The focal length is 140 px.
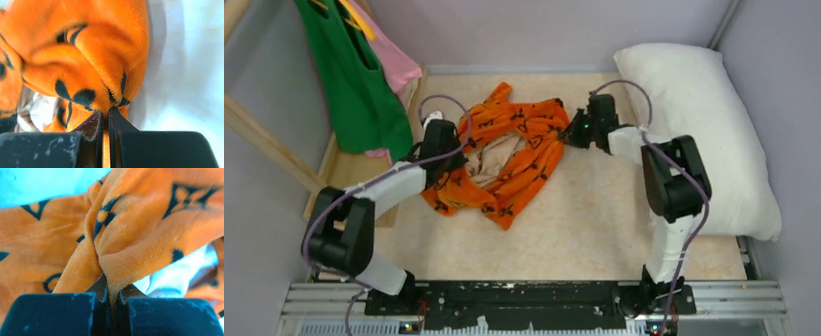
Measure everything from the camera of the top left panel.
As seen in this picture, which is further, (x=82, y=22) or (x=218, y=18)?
(x=82, y=22)

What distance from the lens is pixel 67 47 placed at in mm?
151

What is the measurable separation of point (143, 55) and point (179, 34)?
0.04 m

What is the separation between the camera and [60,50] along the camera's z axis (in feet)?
0.51

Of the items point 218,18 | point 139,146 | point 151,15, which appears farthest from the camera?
point 151,15

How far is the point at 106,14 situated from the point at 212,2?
8.6 cm

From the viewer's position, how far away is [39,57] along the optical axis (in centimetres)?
17.0

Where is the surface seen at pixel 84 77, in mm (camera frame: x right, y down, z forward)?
(-26, -7, 136)

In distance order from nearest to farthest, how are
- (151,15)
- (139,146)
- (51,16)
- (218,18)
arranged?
(139,146)
(218,18)
(151,15)
(51,16)

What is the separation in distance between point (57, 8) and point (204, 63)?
155 millimetres

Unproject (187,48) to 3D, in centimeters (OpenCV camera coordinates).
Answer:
(6.4, -3.0, 12.2)

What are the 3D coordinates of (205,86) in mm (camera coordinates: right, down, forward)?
(79, 2, 120)

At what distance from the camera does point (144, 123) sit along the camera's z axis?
16.8cm

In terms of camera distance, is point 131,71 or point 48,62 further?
point 48,62

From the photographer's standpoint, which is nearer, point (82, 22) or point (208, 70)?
point (208, 70)

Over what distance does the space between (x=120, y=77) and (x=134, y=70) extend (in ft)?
0.07

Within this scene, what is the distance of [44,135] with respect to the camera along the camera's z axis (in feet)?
0.12

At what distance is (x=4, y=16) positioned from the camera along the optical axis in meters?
0.16

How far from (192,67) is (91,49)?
9.0 centimetres

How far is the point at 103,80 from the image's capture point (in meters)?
0.12

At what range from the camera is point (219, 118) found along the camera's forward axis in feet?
0.39

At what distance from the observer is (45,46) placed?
167mm

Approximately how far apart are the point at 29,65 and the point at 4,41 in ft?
0.13
